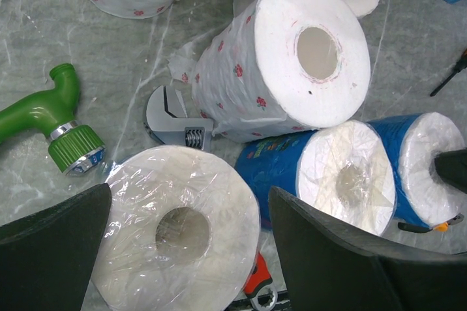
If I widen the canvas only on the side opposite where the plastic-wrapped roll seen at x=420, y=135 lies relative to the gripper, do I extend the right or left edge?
left

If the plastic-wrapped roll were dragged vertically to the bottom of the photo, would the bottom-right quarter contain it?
yes

